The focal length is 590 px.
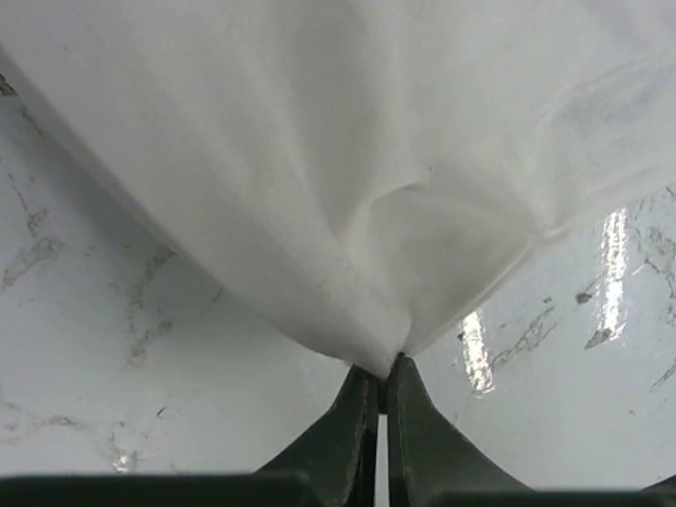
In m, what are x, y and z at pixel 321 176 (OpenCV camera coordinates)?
(-0.003, -0.017, 0.136)

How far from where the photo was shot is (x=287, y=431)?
0.607 feet

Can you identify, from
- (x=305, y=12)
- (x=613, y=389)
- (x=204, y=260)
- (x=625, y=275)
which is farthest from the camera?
(x=613, y=389)

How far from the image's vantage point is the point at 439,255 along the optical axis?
0.514 ft

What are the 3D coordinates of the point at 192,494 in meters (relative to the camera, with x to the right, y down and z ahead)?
(-0.008, 0.014, 0.034)

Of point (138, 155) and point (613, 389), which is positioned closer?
point (138, 155)

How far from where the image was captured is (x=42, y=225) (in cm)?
12.8

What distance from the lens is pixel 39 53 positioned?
11.0 cm

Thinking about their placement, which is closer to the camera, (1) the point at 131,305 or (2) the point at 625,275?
(1) the point at 131,305

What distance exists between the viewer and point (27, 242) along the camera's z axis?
0.13 meters

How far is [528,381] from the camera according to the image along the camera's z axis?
205mm

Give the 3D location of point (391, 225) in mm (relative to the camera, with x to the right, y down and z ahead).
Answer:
(14, -7, 149)

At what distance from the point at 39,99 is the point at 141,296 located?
0.05m

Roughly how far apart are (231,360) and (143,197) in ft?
0.18

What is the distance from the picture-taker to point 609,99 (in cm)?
14.7

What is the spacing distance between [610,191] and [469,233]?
0.05 m

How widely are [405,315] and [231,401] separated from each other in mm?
56

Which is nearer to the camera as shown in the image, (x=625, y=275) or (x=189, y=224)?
(x=189, y=224)

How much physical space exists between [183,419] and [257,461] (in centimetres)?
3.3

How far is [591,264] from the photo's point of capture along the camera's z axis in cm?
18.0

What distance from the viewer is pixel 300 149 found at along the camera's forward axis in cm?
13.2

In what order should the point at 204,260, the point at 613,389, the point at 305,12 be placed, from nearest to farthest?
the point at 305,12, the point at 204,260, the point at 613,389

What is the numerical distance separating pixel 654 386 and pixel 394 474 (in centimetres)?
20.0
